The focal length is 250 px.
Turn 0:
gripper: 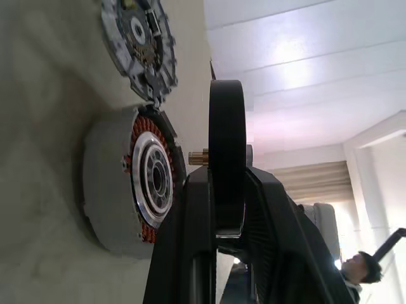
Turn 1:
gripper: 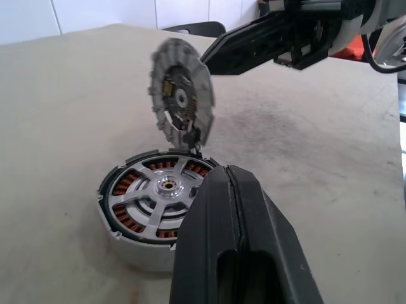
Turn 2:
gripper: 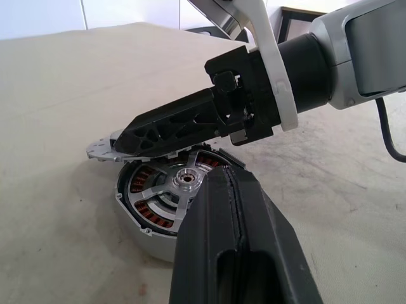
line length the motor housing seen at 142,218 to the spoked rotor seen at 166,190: 24 mm
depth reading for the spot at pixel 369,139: 292 mm
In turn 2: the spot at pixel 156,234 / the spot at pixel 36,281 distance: 69 mm
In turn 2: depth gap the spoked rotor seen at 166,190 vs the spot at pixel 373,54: 36 mm
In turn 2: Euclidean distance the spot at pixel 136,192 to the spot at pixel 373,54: 151 mm
